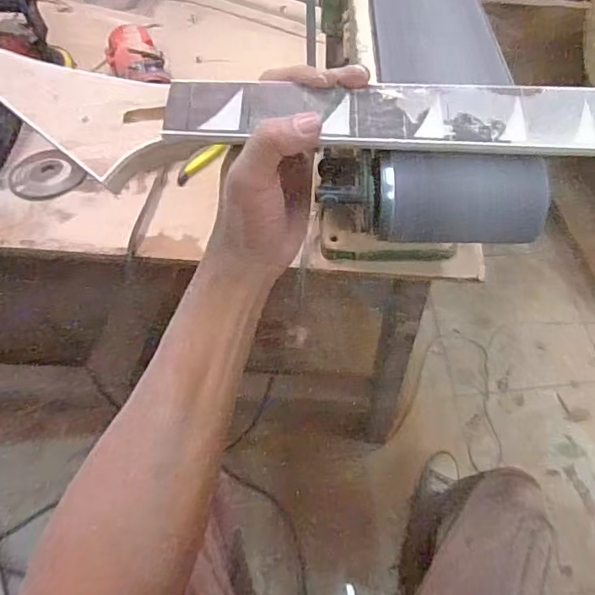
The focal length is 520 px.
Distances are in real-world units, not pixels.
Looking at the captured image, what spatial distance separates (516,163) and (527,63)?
117.5cm

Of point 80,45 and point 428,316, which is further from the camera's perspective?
point 428,316

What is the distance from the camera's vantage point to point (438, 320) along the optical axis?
1343 millimetres

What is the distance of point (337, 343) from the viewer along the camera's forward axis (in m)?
1.291

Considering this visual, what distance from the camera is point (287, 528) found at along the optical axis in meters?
1.124

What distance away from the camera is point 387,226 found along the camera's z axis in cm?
32.3

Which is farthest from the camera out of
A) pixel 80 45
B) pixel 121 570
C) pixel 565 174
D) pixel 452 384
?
pixel 565 174

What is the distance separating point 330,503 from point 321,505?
0.064 feet

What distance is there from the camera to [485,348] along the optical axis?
4.216 feet

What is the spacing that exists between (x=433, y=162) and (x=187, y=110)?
15.6 cm

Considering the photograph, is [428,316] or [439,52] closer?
[439,52]

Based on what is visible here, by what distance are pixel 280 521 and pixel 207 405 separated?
85.9 cm

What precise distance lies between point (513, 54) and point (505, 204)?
118.4 centimetres

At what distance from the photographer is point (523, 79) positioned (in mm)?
1258

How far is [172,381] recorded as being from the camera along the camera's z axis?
34.3 cm

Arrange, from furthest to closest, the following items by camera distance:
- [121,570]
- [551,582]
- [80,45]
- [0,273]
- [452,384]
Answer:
[452,384] → [551,582] → [80,45] → [0,273] → [121,570]

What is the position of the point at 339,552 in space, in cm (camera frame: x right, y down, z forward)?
(9.6, 48.4, 111.3)

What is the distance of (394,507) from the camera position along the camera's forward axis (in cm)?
114.2

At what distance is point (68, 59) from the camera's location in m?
0.798

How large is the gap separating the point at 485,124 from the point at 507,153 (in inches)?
0.93

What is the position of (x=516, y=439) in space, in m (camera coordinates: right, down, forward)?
(0.494, 0.307, 1.162)

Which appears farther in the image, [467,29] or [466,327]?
[466,327]

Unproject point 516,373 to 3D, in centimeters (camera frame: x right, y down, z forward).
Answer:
(53.9, 17.8, 124.0)
